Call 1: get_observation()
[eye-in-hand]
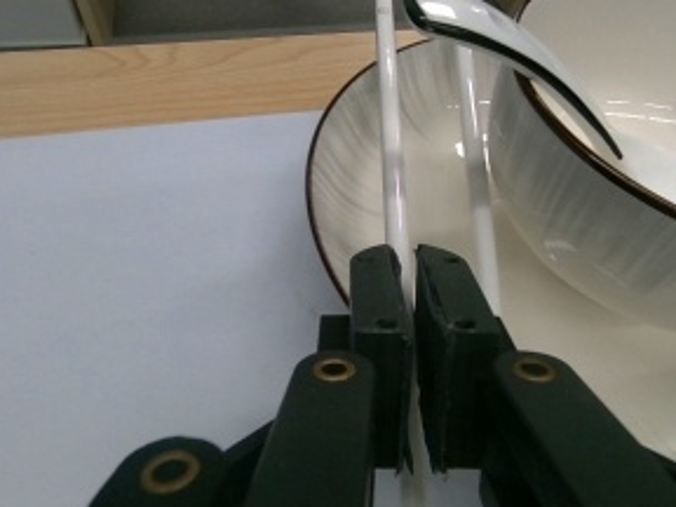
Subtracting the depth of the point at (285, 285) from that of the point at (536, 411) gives -10 cm.
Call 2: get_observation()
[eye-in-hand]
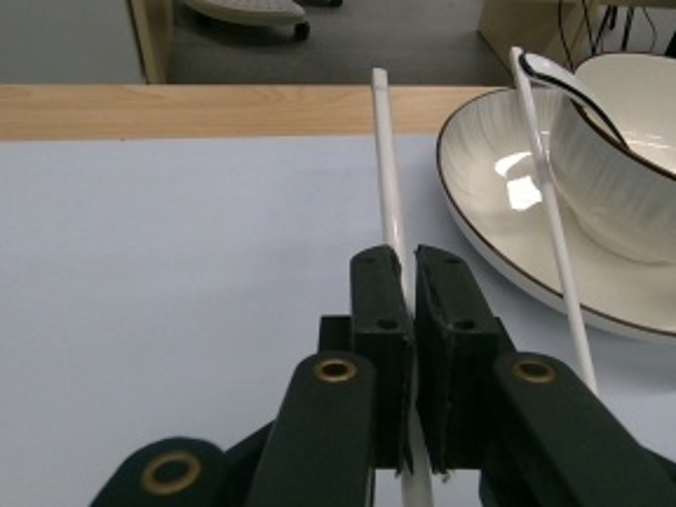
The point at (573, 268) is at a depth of 23 cm.
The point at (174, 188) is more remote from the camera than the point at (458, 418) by 18 cm.
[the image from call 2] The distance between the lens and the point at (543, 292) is 20 cm.
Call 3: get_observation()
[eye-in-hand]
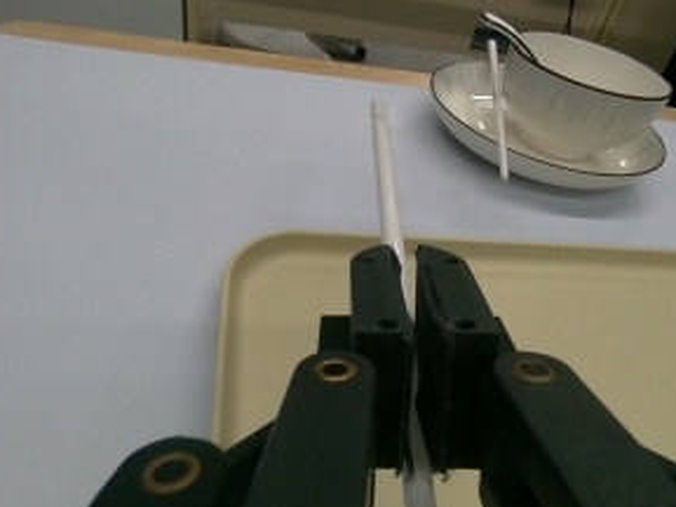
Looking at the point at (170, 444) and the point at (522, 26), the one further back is the point at (522, 26).
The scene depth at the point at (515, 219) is 31 cm.
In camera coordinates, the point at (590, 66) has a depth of 39 cm.
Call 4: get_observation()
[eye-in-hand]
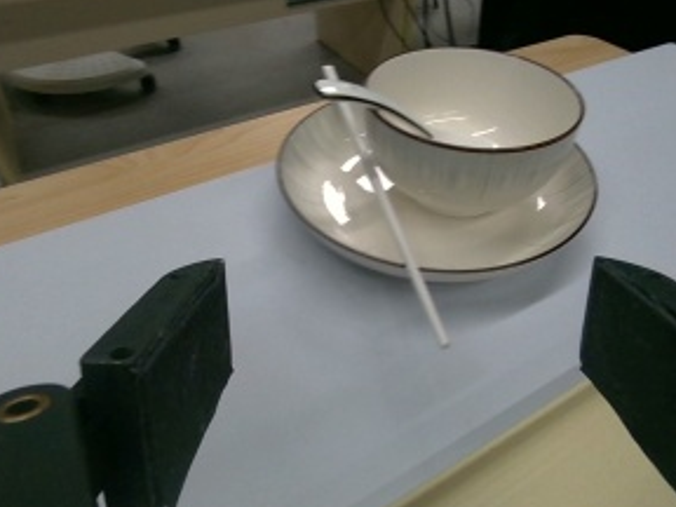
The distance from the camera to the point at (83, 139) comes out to 149 cm.
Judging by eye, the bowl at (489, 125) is 31 cm from the camera.
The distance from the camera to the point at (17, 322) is 25 cm.
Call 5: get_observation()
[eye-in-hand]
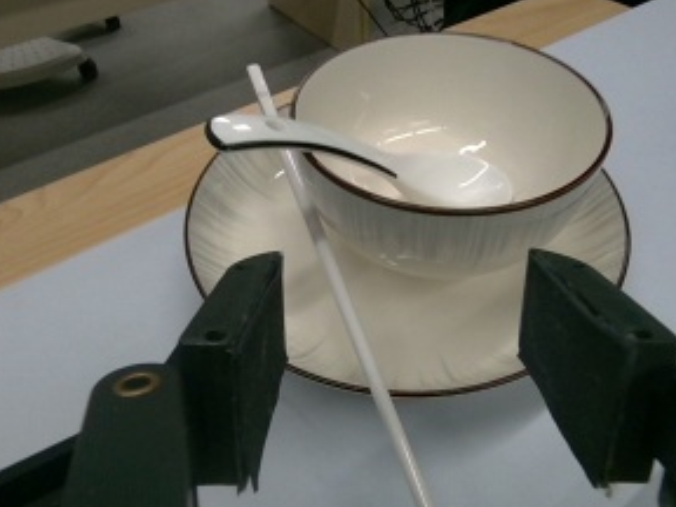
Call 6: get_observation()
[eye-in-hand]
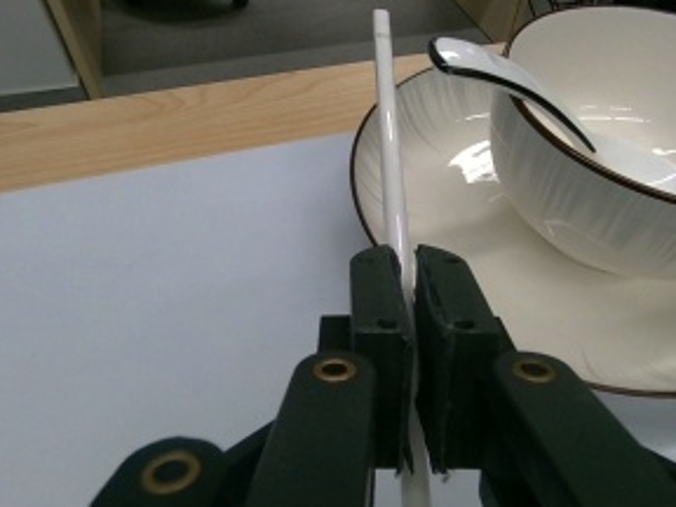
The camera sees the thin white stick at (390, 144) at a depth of 14 cm.
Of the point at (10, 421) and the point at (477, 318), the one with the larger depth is the point at (10, 421).
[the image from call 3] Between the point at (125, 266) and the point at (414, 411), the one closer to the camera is the point at (414, 411).
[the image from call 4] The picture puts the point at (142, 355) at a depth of 7 cm.
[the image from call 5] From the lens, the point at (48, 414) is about 19 cm away.
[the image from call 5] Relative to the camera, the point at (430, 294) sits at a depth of 21 cm.
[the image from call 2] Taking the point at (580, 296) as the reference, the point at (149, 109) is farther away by 12 cm.
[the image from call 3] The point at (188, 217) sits 26 cm from the camera.
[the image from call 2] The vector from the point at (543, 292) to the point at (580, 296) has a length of 4 cm.
